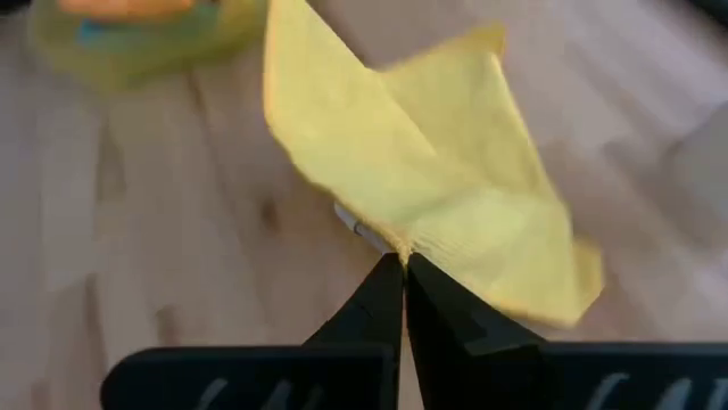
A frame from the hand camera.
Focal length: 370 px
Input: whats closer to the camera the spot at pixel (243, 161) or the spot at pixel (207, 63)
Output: spot at pixel (243, 161)
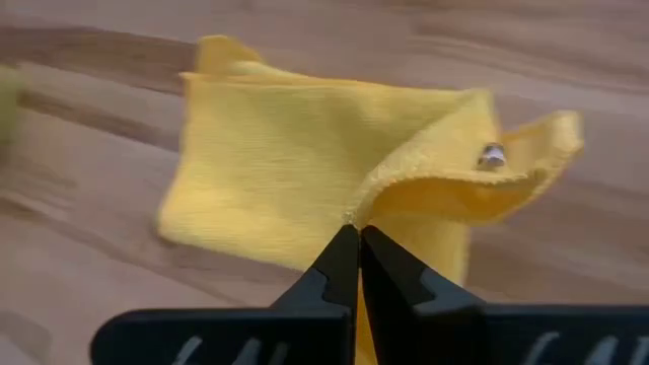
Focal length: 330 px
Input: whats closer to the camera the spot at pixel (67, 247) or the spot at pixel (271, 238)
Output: spot at pixel (271, 238)
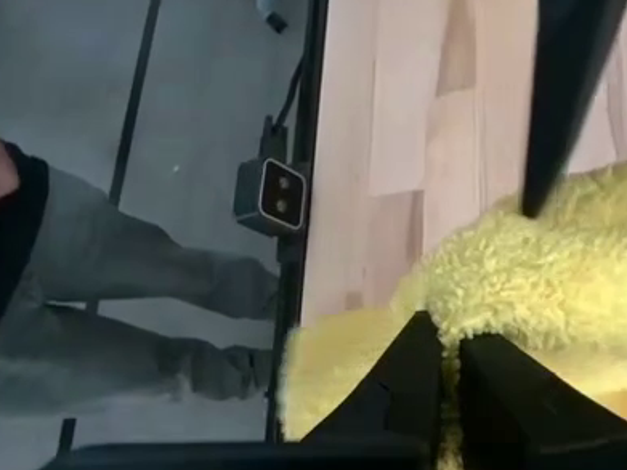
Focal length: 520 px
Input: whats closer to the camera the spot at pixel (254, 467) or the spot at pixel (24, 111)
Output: spot at pixel (254, 467)
